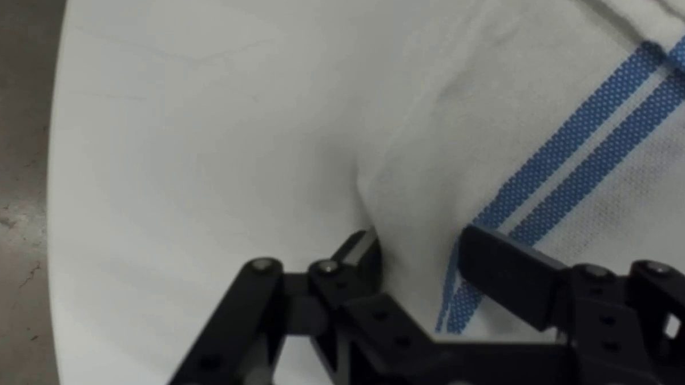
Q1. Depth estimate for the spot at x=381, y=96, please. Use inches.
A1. That's 6.1 inches.

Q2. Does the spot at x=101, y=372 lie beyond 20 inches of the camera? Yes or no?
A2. no

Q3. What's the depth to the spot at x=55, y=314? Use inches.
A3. Estimated at 7.1 inches.

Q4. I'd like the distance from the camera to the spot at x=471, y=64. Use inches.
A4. Close to 5.9 inches.

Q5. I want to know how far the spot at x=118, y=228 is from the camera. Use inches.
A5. 6.8 inches, roughly.

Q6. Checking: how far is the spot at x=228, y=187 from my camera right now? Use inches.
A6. Depth: 6.5 inches.

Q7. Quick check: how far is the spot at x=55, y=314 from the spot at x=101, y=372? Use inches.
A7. I get 1.3 inches.

